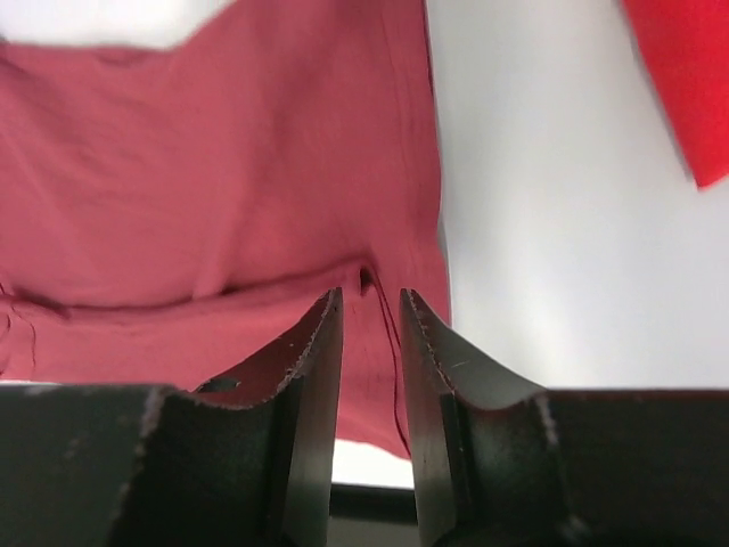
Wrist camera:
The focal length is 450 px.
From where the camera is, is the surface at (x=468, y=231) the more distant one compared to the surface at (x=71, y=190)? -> no
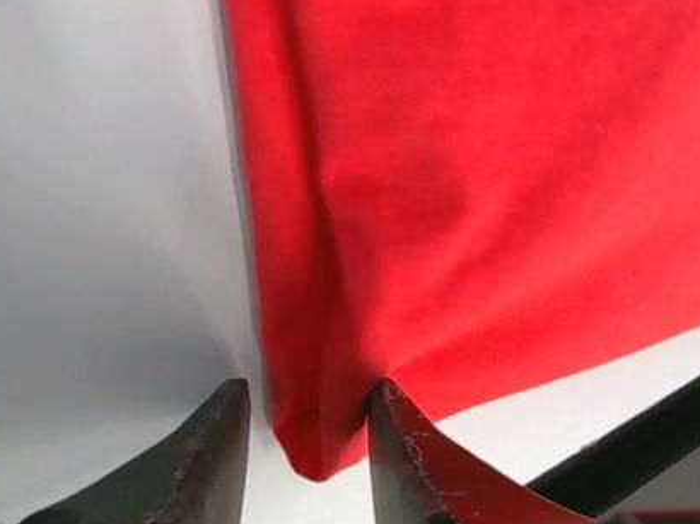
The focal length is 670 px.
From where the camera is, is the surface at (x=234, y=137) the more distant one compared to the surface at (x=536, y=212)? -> no
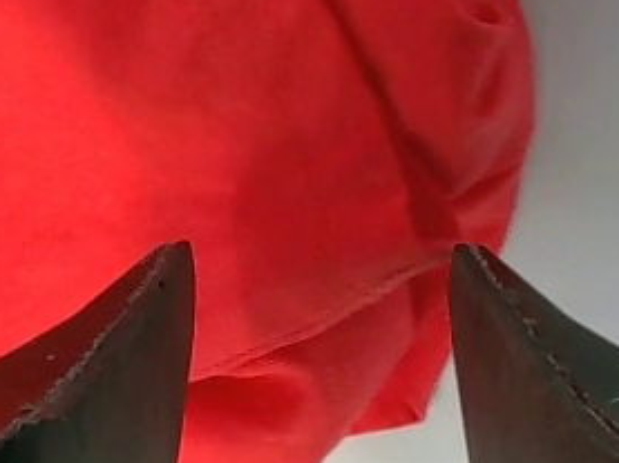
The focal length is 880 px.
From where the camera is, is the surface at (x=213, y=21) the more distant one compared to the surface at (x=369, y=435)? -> no
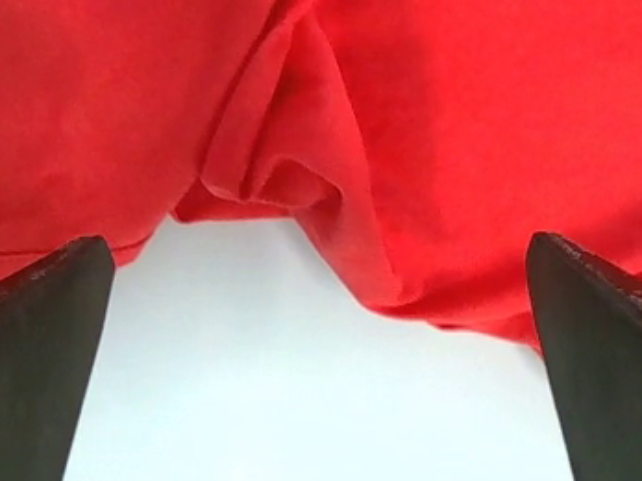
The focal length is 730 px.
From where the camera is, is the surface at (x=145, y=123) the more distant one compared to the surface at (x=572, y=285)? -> yes
